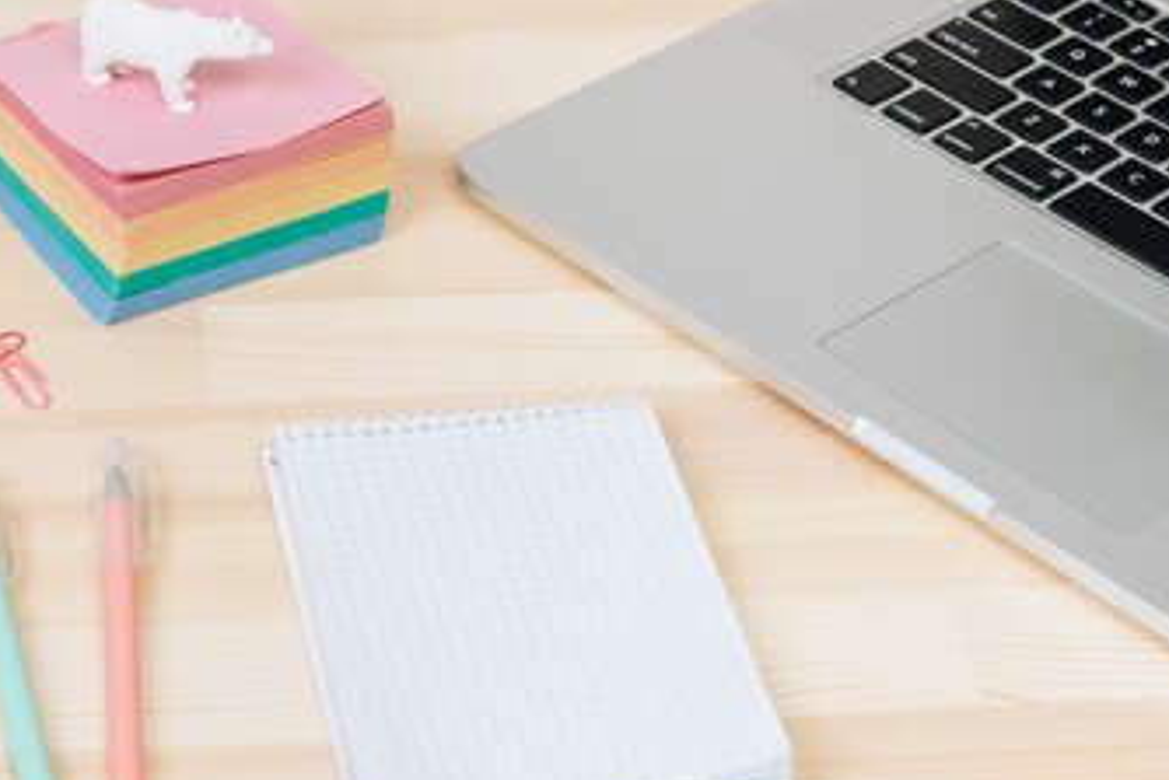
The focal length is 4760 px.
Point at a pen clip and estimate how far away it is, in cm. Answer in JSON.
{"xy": [124, 491], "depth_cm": 124.1}
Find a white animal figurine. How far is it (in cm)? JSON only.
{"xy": [159, 43], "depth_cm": 132.1}
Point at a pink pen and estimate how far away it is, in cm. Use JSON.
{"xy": [124, 634], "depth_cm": 119.9}
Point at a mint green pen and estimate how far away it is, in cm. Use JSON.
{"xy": [8, 666], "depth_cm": 119.0}
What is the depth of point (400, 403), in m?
1.293
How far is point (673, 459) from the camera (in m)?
1.278
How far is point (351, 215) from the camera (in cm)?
134.9
